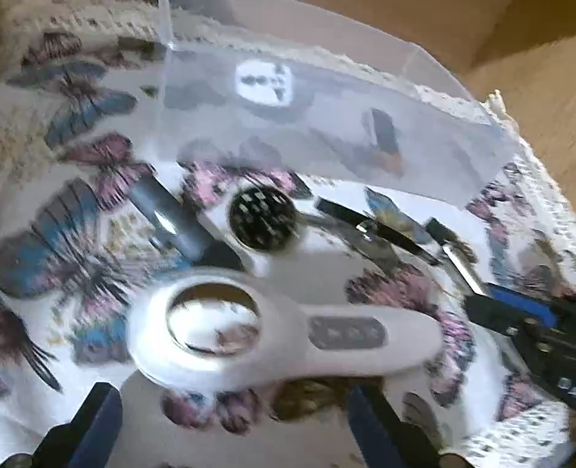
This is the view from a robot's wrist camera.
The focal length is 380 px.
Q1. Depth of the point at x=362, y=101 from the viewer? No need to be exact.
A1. 19 centimeters.

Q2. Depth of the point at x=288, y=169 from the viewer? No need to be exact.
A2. 23 centimeters.

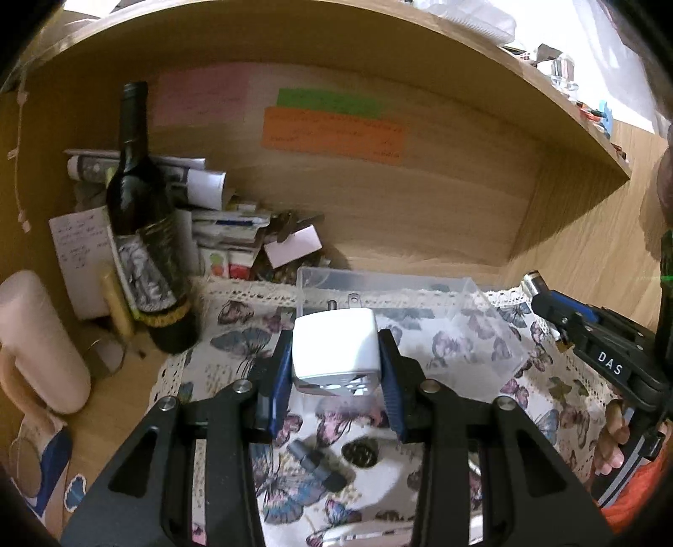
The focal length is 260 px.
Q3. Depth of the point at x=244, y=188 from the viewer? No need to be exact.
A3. 35 centimeters.

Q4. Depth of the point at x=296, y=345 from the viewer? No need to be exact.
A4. 10 centimeters.

